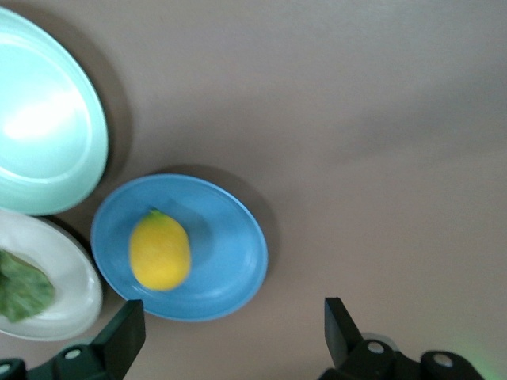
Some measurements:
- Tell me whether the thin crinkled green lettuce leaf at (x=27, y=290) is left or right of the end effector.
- Left
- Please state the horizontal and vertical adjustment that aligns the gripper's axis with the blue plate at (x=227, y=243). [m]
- 0.019 m left, 0.022 m down
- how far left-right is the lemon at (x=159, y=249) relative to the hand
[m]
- 0.082 m left
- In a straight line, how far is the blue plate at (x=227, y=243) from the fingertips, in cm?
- Around 18.8 cm
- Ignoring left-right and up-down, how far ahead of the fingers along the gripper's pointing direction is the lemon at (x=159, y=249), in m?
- Around 0.137 m
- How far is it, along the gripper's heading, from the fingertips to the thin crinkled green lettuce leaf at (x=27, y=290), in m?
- Around 0.220 m
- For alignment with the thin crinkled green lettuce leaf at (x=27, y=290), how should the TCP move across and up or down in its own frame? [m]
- 0.280 m left, 0.094 m down
